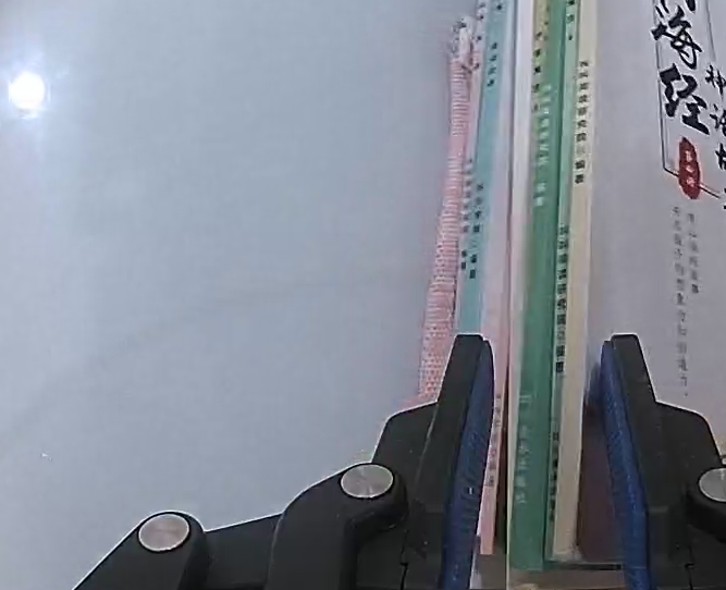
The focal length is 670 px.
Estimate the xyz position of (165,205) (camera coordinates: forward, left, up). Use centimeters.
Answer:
(17.1, 5.3, 2.2)

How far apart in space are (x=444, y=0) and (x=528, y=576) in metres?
0.189

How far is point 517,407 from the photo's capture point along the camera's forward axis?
12.5 cm

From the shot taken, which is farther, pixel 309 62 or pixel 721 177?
pixel 309 62

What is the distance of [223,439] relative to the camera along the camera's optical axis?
0.162m

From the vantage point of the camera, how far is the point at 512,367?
5.07 inches

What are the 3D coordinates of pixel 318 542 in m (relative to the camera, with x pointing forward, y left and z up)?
(0.075, 0.006, -0.029)

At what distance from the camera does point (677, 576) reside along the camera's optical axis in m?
0.066

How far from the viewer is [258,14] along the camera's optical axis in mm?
194

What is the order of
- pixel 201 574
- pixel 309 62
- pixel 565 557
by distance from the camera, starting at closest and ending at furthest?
pixel 201 574 < pixel 565 557 < pixel 309 62

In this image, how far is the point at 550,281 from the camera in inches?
5.16

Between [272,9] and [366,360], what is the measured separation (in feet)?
0.363

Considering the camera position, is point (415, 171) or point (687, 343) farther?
point (415, 171)

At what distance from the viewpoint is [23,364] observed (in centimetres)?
14.8

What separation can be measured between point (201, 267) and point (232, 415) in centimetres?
3.8

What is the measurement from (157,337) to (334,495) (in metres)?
0.093

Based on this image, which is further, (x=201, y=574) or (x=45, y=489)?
(x=45, y=489)

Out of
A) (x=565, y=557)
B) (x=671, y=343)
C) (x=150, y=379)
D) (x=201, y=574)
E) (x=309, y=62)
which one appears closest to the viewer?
(x=201, y=574)

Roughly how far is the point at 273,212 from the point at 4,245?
0.074 m

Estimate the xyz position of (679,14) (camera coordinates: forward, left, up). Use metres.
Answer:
(0.179, -0.097, 0.087)

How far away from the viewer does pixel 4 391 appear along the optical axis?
14.5 centimetres

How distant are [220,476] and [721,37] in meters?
0.203

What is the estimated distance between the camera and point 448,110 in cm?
20.9
